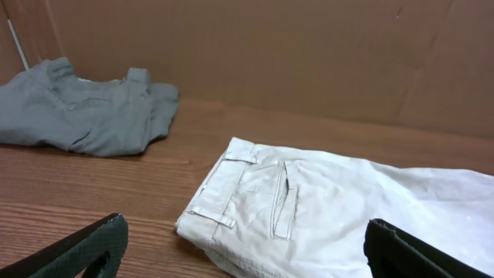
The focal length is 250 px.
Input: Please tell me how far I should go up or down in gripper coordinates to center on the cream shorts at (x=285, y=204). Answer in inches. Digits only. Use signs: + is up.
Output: -5.2
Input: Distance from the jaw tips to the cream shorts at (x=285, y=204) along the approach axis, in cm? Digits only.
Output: 17.0
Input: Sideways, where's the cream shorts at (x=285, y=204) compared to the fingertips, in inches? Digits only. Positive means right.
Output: +1.9
